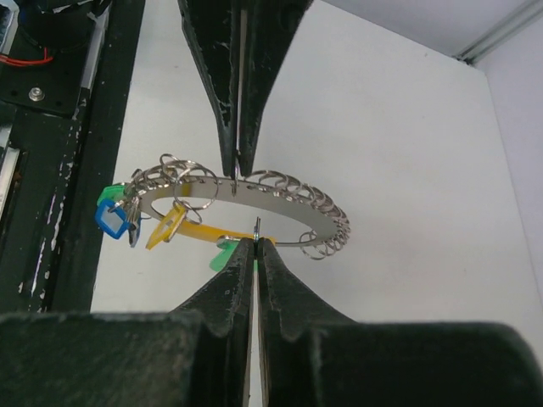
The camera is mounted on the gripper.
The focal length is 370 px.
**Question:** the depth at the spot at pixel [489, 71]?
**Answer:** Approx. 0.80 m

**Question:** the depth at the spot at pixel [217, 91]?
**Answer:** Approx. 0.14 m

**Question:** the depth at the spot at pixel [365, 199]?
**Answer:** Approx. 0.53 m

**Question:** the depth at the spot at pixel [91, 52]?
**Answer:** Approx. 0.41 m

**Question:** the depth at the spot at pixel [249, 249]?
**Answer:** Approx. 0.13 m

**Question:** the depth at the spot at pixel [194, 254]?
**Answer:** Approx. 0.39 m

